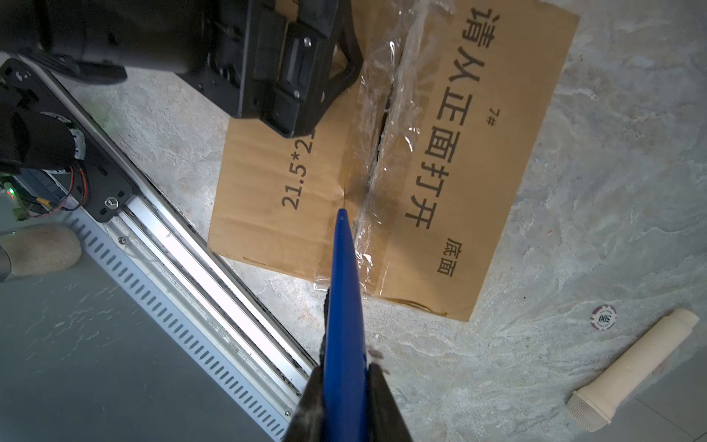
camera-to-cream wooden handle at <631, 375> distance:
386 mm
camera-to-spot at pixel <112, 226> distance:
349 mm
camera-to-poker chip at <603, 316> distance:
402 mm
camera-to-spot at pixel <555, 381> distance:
421 mm
